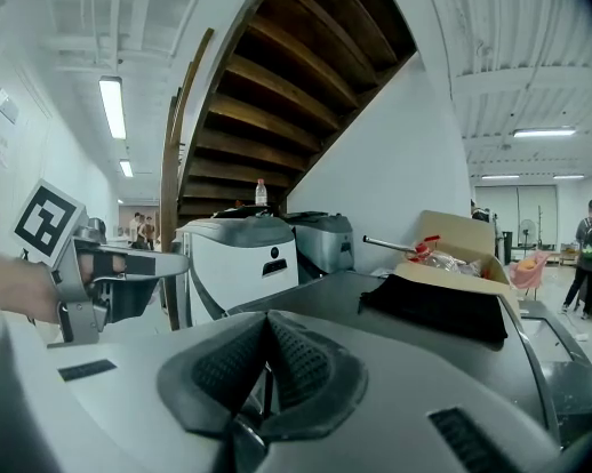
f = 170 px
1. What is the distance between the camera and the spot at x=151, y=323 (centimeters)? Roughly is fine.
It's roughly 135 cm from the lens.
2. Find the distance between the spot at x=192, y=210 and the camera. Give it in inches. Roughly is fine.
Looks like 61 in.
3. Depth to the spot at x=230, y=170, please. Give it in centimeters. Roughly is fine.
It's 141 cm away.
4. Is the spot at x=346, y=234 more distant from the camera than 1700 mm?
no
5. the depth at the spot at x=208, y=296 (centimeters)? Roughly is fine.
The spot at x=208, y=296 sits about 65 cm away.
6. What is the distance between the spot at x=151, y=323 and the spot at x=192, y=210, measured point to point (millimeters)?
About 1308 mm, straight-line.
